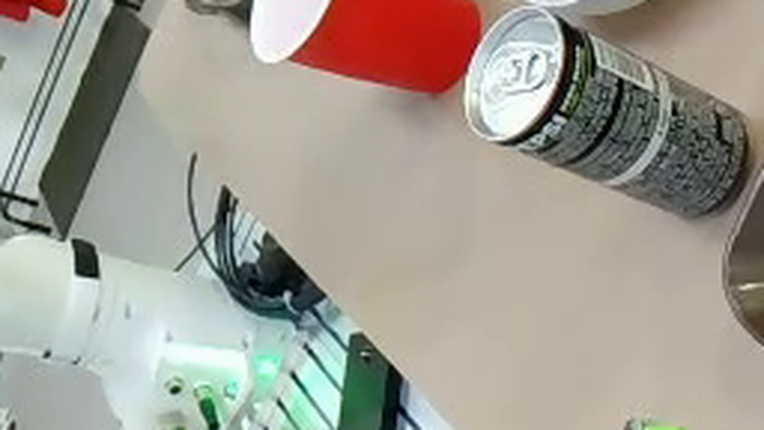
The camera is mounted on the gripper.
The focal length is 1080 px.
**Give your best guess for how wide the can at (x=580, y=103) is. Round it. Answer in a sentence.**
From the image, the width of the can at (x=580, y=103) is estimated at 0.05m.

